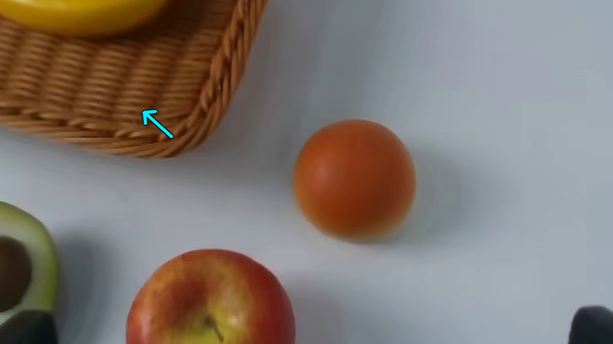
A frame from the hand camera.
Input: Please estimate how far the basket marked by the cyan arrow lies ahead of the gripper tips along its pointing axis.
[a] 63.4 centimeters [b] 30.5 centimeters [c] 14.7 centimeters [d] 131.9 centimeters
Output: b
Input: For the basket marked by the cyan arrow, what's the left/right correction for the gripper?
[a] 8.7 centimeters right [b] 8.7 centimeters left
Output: b
